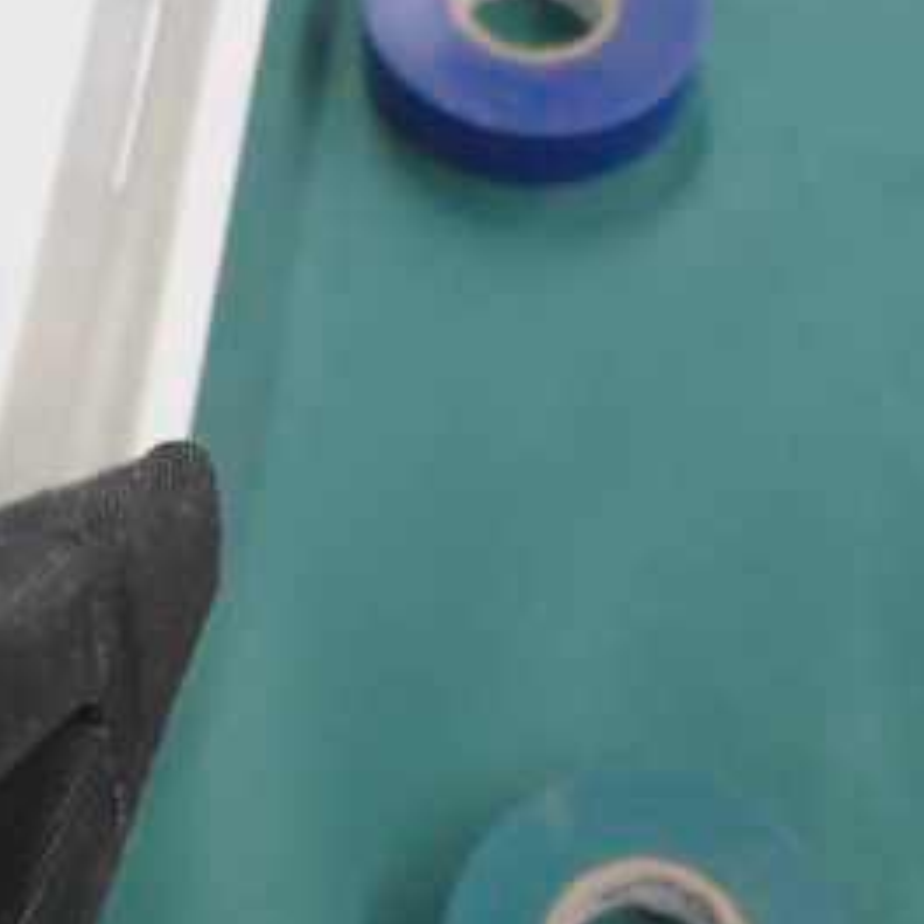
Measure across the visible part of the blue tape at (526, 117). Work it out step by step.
Actual span ≈ 7.2 cm
Opposite edges: (365, 22), (701, 22)
Span in pixels = 701 − 365 = 336 px
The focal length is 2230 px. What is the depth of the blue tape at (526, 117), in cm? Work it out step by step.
Depth = focal length × actual span / span in pixels = 2230 × 7.2 / 336 = 47.8 cm
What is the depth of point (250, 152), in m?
0.475
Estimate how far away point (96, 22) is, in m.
0.486
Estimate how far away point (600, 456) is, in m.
0.449
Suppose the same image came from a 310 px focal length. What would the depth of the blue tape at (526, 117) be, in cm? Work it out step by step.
Depth = focal length × actual span / span in pixels = 310 × 7.2 / 336 = 6.6 cm
